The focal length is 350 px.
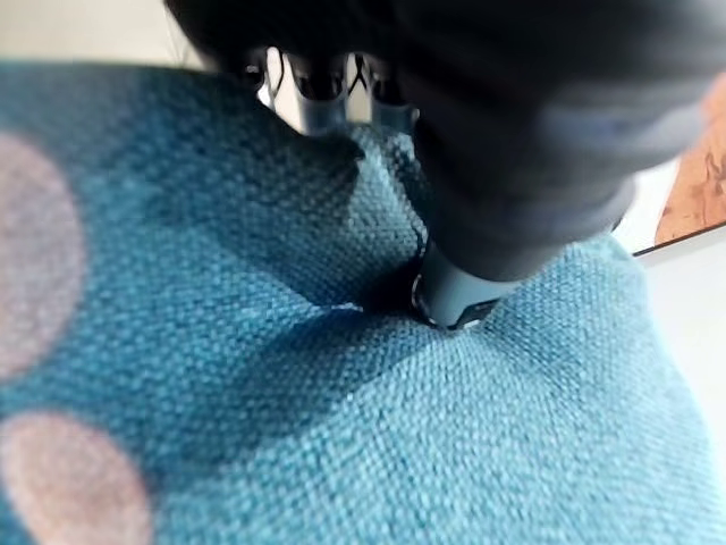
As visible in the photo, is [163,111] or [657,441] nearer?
[163,111]

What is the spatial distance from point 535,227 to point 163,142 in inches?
2.92

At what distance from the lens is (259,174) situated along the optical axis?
7.9cm

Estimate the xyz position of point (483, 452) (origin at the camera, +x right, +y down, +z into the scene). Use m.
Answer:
(0.025, 0.036, 0.080)

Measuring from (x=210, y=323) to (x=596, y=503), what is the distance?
96 mm

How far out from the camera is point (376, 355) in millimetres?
84

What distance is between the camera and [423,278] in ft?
0.30

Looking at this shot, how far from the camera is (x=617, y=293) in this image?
0.11 meters

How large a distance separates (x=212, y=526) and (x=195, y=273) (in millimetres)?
48

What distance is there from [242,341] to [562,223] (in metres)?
0.07

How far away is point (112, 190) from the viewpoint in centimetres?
7.1

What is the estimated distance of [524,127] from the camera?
0.05m

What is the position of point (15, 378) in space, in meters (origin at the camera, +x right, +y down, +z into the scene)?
(-0.065, 0.016, 0.064)

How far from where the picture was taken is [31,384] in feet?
0.21

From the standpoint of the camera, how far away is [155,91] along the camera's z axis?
71 mm

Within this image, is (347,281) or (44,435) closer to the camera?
(44,435)

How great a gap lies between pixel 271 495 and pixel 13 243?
6.7cm

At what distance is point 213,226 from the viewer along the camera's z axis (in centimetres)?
7.7

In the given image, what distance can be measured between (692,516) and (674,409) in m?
0.03

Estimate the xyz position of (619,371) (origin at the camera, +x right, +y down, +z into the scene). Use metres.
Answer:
(0.068, 0.022, 0.098)

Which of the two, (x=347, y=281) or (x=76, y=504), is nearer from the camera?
(x=76, y=504)
